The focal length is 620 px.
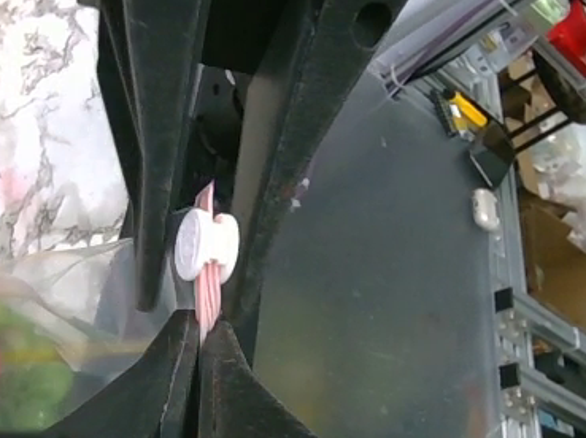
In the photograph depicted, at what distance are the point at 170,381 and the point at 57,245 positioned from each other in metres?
0.402

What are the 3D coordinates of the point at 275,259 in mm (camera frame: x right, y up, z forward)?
(-18, -41, 620)

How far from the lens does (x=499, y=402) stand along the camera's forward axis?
31.11 inches

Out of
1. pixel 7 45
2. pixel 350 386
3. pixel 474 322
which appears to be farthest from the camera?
pixel 474 322

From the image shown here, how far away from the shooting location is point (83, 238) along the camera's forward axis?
0.484 m

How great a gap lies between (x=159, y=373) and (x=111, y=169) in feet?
1.492

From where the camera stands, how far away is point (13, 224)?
1.470 feet

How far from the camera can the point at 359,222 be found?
28.99 inches

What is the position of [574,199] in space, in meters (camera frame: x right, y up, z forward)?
(1.149, 0.077, 2.697)

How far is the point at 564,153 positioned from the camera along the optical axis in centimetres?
277.2

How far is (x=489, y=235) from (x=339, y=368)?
1.362 feet

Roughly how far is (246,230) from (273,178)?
0.015 meters

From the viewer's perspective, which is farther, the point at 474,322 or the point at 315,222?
the point at 474,322

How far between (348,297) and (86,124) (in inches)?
12.70

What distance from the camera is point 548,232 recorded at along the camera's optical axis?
2459mm

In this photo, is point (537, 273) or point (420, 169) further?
point (537, 273)

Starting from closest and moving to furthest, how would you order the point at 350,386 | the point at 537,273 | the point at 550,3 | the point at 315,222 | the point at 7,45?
the point at 7,45
the point at 350,386
the point at 315,222
the point at 550,3
the point at 537,273

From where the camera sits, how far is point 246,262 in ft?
0.503

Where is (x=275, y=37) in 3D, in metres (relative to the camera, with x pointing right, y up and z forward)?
(-0.004, 0.043, 0.150)

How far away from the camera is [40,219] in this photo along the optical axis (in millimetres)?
465

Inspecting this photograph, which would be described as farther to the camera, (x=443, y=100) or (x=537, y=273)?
(x=537, y=273)

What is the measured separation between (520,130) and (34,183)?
66.61 inches

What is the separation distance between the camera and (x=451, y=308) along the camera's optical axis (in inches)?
31.34
